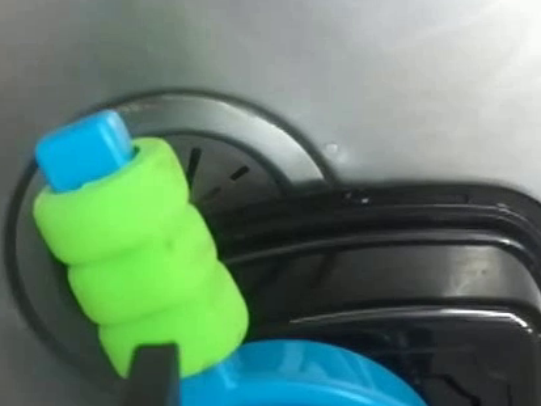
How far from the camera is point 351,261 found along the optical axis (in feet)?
1.003

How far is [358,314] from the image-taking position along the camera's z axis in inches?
11.36

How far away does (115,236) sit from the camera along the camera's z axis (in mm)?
213

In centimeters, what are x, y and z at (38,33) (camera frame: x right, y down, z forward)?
(-7.0, -5.1, 29.3)

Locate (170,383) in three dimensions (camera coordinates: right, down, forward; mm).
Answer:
(-15, 27, 140)

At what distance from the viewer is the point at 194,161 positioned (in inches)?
12.28

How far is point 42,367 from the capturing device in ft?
1.115

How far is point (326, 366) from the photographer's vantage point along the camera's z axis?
25.4 cm

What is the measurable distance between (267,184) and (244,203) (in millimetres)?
11

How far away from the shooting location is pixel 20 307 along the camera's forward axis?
33.0 cm

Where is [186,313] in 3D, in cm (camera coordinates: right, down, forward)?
(-2.0, 2.6, 22.2)

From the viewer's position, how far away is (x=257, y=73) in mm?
300

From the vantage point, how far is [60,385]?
34.3 centimetres

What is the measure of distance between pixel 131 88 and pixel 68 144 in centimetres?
9.0

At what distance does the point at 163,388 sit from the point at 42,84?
0.598 feet

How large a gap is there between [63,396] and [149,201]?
6.19 inches
